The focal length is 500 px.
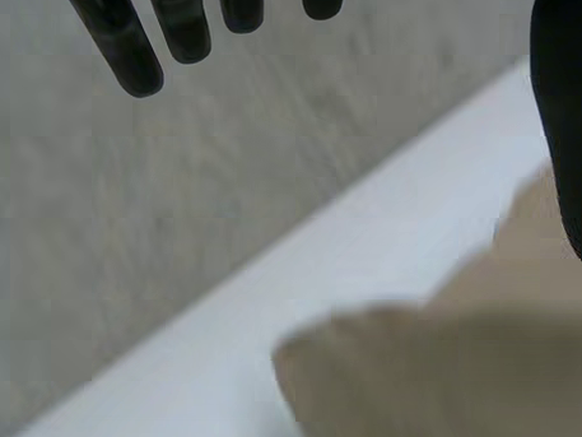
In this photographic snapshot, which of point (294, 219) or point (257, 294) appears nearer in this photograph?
point (257, 294)

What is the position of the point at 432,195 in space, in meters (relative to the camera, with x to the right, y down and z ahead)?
(0.131, -0.021, 0.455)

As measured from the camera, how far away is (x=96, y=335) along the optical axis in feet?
1.82

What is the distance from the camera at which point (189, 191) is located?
56.6cm

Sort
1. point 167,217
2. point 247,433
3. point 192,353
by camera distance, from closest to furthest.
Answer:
point 247,433 < point 192,353 < point 167,217

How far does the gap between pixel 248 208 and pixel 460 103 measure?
0.32 m

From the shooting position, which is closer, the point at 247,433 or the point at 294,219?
the point at 247,433

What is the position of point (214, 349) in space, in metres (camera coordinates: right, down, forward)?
(-0.066, 0.114, 0.447)

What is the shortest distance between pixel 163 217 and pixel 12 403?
0.24 meters

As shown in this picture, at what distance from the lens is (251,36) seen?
0.56m

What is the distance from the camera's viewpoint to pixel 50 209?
20.72 inches

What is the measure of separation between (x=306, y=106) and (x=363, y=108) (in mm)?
76

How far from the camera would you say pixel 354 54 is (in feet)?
1.99

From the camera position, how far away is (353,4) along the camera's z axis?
59.7 centimetres

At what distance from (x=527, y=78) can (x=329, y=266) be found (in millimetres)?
379

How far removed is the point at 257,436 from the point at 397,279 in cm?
14.0

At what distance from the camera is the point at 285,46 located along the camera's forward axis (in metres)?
0.58

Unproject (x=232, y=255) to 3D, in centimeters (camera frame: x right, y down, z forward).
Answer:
(-6.7, 4.2, 59.0)

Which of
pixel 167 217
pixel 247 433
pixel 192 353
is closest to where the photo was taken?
pixel 247 433

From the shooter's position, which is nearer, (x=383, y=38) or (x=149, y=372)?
(x=149, y=372)

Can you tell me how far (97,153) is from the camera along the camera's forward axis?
533 mm

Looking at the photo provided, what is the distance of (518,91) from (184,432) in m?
0.51

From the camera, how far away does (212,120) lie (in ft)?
1.85
